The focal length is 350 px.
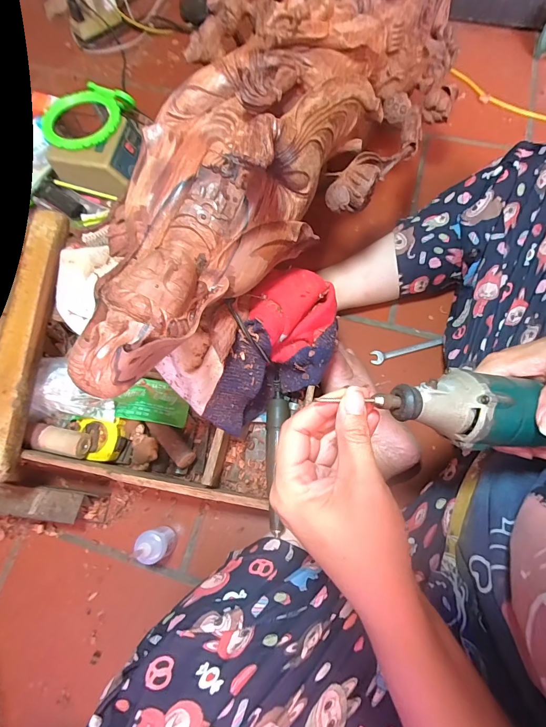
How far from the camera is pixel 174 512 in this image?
468mm

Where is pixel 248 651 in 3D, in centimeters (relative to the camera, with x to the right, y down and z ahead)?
(-2.0, 23.4, 28.8)

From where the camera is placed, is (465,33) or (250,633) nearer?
(250,633)

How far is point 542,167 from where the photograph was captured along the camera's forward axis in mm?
434

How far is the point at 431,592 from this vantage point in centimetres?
29.6

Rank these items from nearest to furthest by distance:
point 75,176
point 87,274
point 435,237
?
point 87,274 → point 435,237 → point 75,176

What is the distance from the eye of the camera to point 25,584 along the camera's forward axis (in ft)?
1.456

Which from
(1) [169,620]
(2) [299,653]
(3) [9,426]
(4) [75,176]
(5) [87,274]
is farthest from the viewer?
(4) [75,176]

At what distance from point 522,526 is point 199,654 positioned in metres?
0.273

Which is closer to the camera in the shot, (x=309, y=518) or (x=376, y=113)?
(x=309, y=518)

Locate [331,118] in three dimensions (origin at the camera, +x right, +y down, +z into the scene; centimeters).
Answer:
(5.7, -23.9, 34.5)

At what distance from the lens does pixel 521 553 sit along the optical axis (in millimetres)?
247

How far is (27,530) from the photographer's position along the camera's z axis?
1.508 ft

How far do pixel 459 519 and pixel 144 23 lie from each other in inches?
40.15

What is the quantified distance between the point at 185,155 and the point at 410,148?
0.280 m

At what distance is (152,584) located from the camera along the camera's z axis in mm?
440

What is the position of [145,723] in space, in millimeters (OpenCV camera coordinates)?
(-95, 270, 265)

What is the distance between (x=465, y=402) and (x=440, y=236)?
1.079 feet

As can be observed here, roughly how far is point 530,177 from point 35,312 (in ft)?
2.004

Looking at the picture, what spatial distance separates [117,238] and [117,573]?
0.402 m

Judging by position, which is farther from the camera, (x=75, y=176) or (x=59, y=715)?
(x=75, y=176)

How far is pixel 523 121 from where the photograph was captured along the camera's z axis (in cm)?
65.2

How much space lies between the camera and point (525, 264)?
42.0 cm
